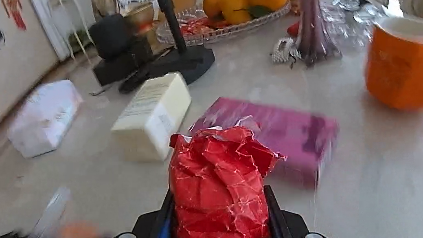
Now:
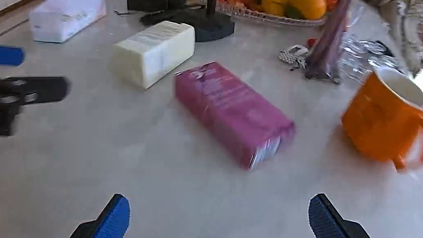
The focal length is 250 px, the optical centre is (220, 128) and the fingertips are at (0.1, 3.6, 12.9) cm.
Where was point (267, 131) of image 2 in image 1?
[316, 141]
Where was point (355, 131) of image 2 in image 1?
[386, 93]
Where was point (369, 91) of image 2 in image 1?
[381, 49]
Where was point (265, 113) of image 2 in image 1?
[300, 124]
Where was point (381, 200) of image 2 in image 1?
out of view
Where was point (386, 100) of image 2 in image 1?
[402, 49]
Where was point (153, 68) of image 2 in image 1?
[162, 135]
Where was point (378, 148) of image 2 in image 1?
[416, 97]
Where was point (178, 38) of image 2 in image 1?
[170, 92]
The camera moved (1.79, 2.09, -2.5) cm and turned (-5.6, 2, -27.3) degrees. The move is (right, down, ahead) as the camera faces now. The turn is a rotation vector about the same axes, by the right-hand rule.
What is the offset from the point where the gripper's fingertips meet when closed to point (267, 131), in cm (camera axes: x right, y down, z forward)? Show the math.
Same point in image 1: (316, 141)
Lens distortion: too large to triangulate
Depth ≈ 20.7 cm
Right of the camera = (x - centre x) · depth / focal length = (267 - 220) · 20.7 / 250 = 3.9 cm
Down from the camera = (y - centre y) · depth / focal length = (131 - 128) · 20.7 / 250 = 0.2 cm
Offset = (right, down, depth) - fingertips = (3.9, 0.2, 20.7) - (0.1, 3.6, 12.9) = (3.8, -3.4, 7.8) cm
Is that point where the fingertips would close? no
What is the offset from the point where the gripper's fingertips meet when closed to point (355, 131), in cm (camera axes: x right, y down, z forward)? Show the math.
Same point in image 1: (386, 93)
Lens distortion: too large to triangulate
Depth ≈ 23.4 cm
Right of the camera ≈ 14.1 cm
Down from the camera ≈ 0.3 cm
Offset = (right, down, depth) - fingertips = (14.1, 0.3, 23.4) - (0.1, 3.6, 12.9) = (14.0, -3.3, 10.5) cm
Is that point where the fingertips would close? no
